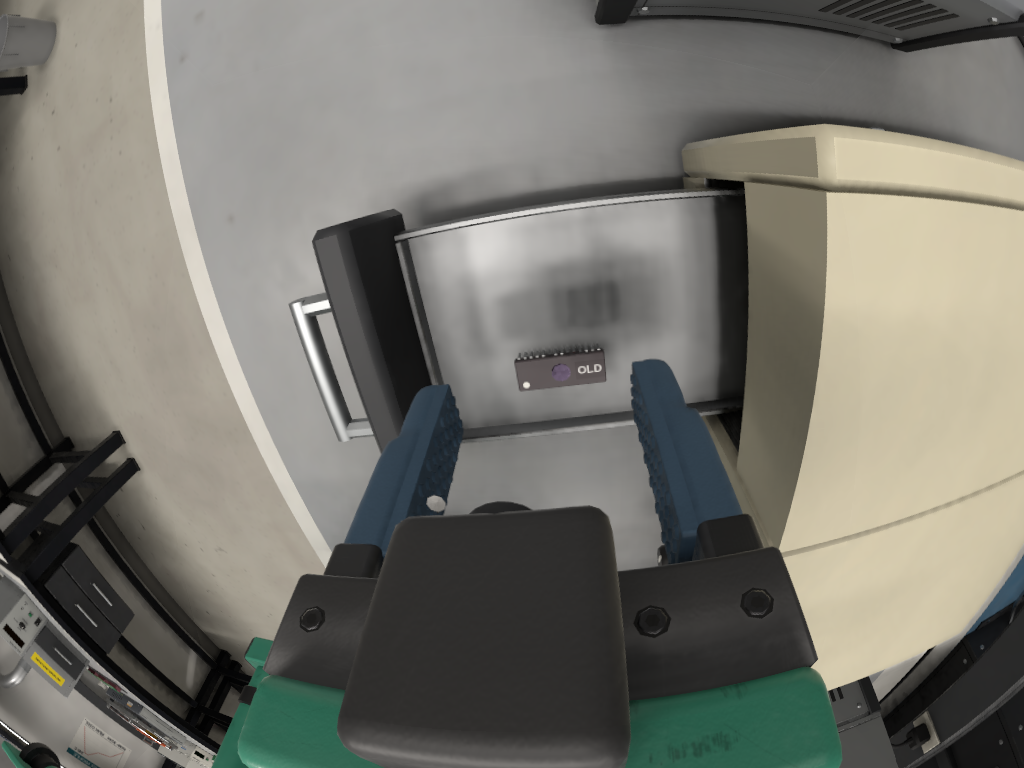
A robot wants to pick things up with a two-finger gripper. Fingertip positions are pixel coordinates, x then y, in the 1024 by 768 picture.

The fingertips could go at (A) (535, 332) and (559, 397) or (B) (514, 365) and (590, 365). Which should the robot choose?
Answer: A

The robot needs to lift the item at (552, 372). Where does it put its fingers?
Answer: [[555, 323], [564, 403]]

